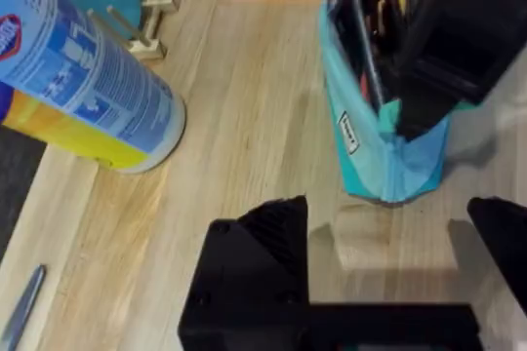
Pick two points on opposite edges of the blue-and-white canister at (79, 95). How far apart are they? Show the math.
Physical size ≈ 10.2 cm
Edge pixels: (60, 147), (105, 31)
Size in pixels = sqrt((105 - 60)^2 + (147 - 31)^2) = 124 px
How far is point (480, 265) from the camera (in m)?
0.267
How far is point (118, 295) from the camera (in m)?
0.337
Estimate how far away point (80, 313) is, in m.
0.342
